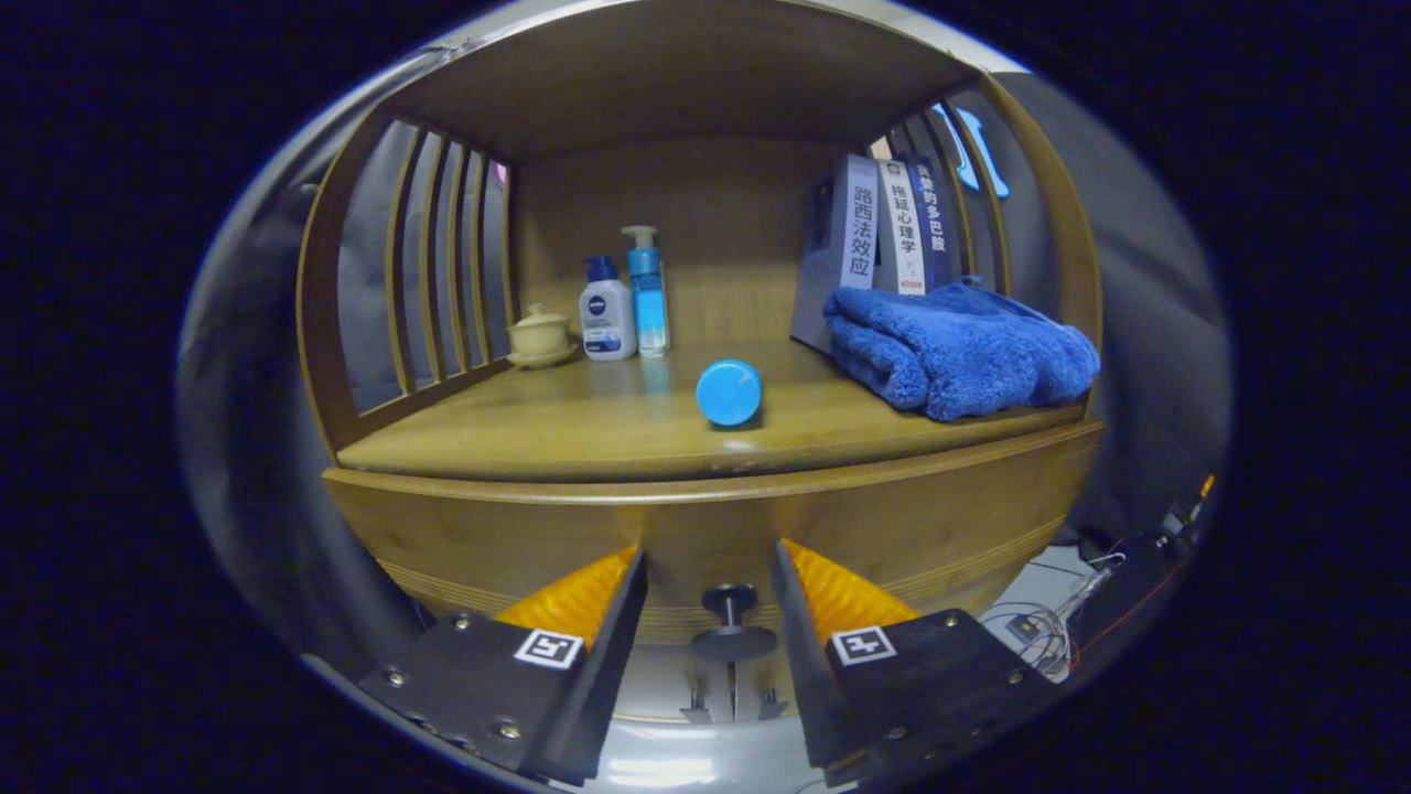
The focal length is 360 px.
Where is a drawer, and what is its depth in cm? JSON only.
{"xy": [706, 542], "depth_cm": 13.4}
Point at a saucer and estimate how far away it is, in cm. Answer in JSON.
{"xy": [542, 361], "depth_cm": 38.0}
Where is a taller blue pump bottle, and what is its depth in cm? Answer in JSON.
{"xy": [649, 293], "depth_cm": 38.8}
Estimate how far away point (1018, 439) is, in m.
0.15
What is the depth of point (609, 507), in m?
0.13
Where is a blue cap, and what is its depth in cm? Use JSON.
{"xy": [730, 393], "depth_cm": 17.0}
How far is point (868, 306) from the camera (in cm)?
22.0
